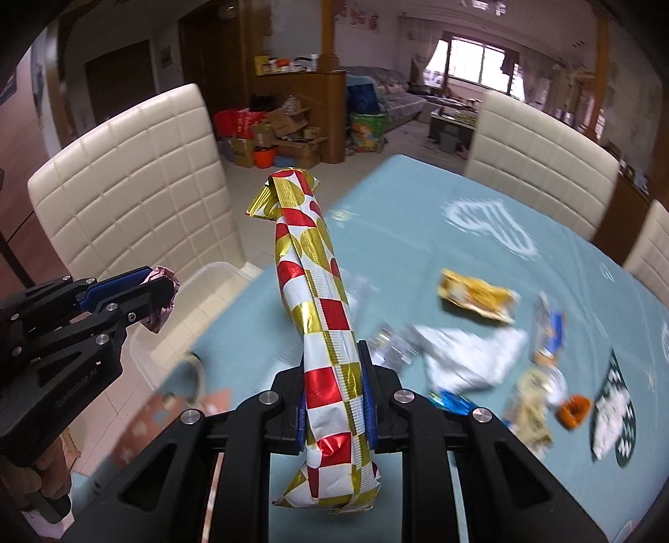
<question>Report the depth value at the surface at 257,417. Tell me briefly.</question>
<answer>Roughly 2.6 inches from the viewpoint.</answer>
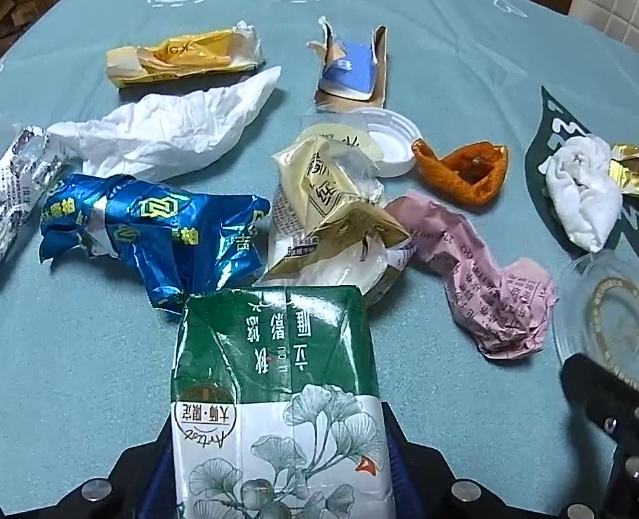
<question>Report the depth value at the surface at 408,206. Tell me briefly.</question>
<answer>Roughly 5.4 inches from the viewpoint.</answer>
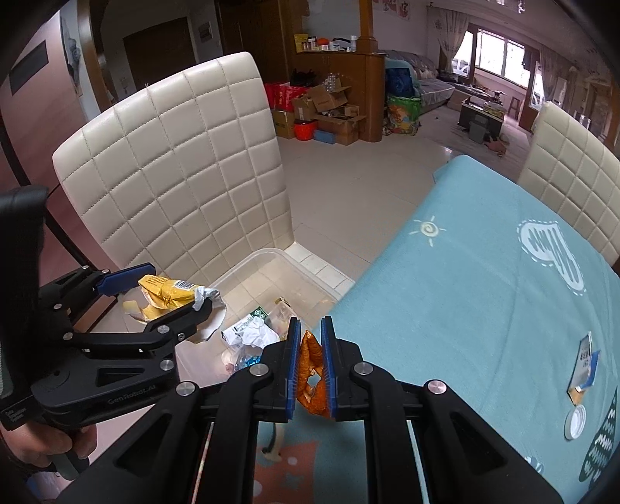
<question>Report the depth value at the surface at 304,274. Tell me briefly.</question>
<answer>Roughly 15.9 inches from the viewpoint.</answer>
